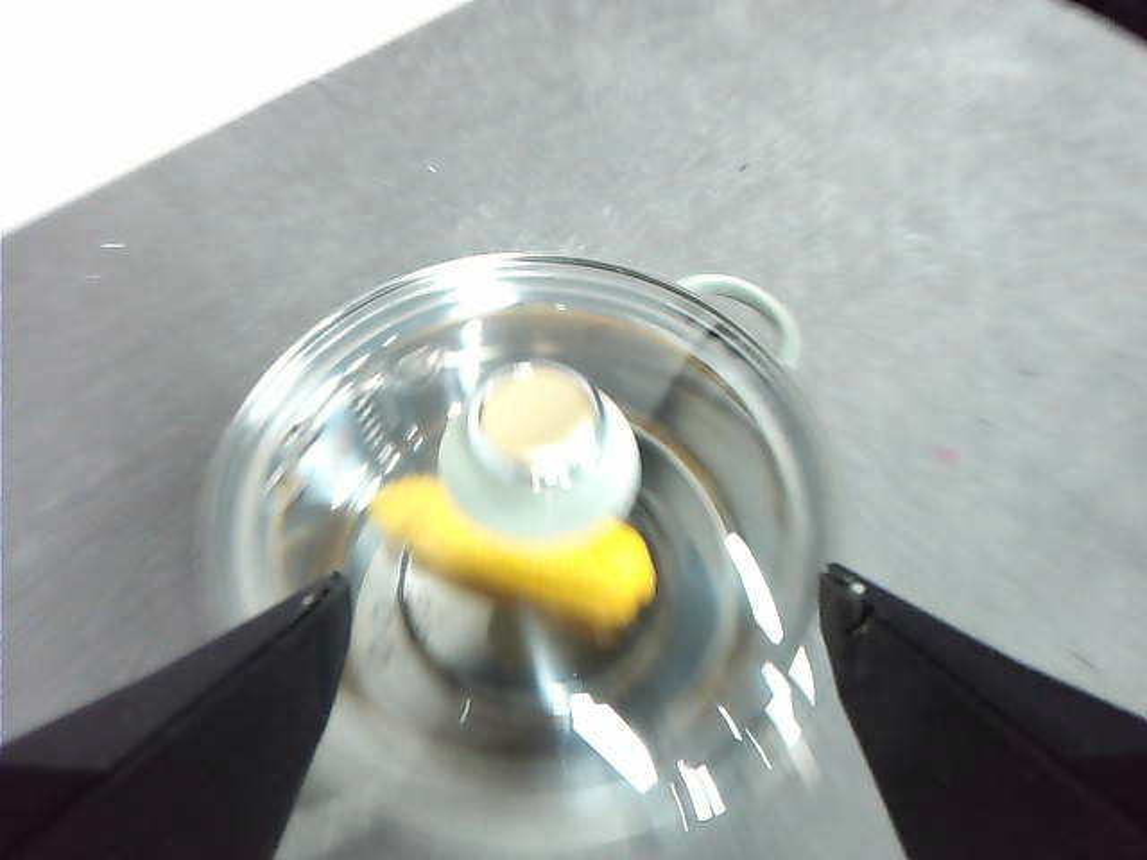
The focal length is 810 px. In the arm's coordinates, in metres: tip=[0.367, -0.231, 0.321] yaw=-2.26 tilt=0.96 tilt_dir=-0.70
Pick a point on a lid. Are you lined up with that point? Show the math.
Lid: at (551, 464)
Going straight down, the gripper lands at: (581, 855)
Gap right in the image ≈ -0.010 m
Gap up in the image ≈ 0.093 m
Image right, in the arm's axes = (cos(yaw), sin(yaw)) = (cos(-2.26), sin(-2.26)) = (-0.636, -0.772)
Image up, in the arm's axes = (-sin(yaw), cos(yaw)) = (0.772, -0.636)
Move = gap right × image right + gap up × image up = -0.010 × (-0.636, -0.772) + 0.093 × (0.772, -0.636) = (0.078, -0.051) m
Target = tip + move = (0.367, -0.231) + (0.078, -0.051) = (0.445, -0.282) m
Length of the move = √(0.078² + (-0.051)²) = 0.093 m
Lined up (within 0.02 m)? 0.093 ≥ 0.02, so no
